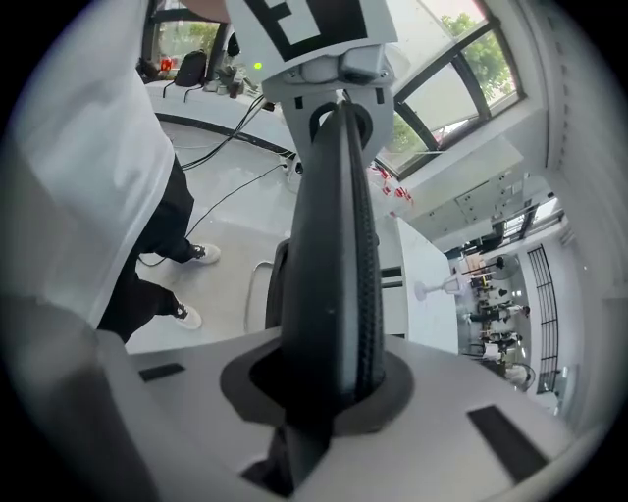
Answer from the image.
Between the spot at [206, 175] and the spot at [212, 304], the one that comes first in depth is the spot at [212, 304].
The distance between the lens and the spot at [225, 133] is 113 cm.
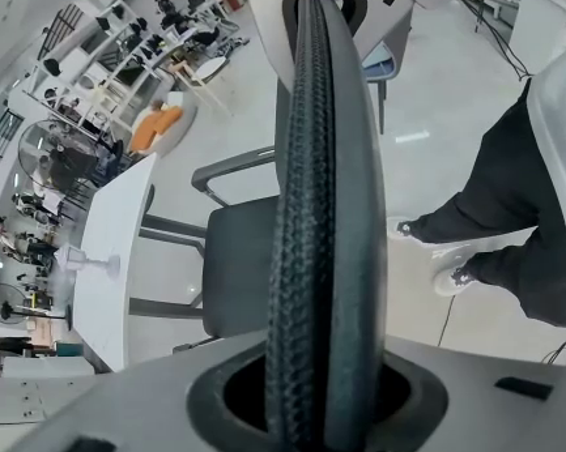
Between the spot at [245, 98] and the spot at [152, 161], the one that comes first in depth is the spot at [152, 161].
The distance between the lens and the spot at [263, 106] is 166 cm.
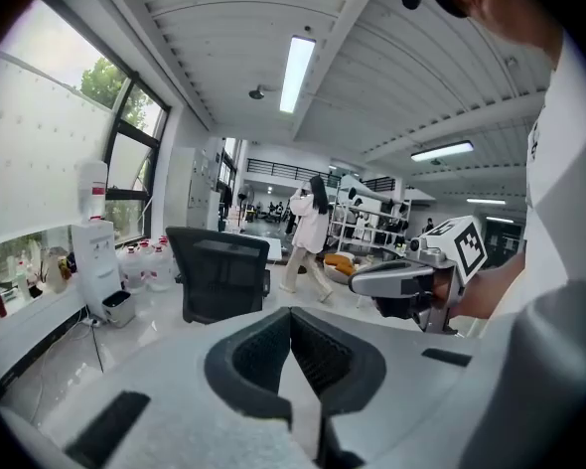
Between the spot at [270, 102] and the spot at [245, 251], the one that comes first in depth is the spot at [245, 251].
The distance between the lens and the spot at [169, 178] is 180 cm.
